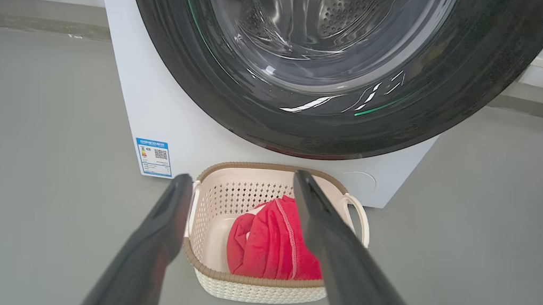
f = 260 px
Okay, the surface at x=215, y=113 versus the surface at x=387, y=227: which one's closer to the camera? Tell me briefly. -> Looks like the surface at x=215, y=113.
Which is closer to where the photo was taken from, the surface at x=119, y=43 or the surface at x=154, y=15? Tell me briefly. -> Looks like the surface at x=154, y=15.
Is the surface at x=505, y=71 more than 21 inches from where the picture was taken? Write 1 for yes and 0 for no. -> 0
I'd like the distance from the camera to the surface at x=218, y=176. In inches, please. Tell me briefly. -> 19 inches or so.
